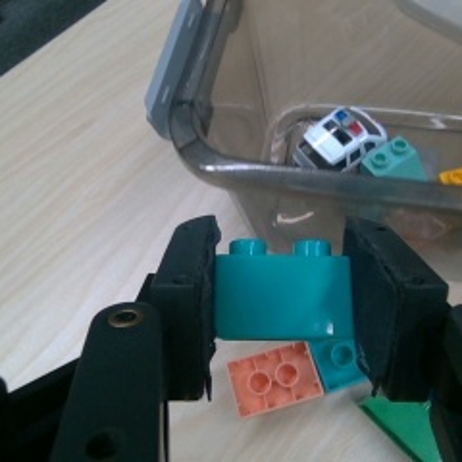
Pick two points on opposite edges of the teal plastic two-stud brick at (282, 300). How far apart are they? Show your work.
True size ≈ 2.0 cm
Endpoints: (282, 255), (282, 339)
Apparent size = 339 − 255 = 84 px
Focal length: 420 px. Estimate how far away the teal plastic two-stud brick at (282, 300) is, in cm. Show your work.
Distance from the camera = focal length × true size / apparent size = 420 × 2.0 / 84 = 10.0 cm
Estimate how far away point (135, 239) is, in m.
0.299
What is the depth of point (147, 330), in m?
0.068
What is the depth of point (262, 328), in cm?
9.7
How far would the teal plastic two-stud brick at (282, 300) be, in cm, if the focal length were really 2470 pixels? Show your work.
Distance from the camera = focal length × true size / apparent size = 2470 × 2.0 / 84 = 58.8 cm
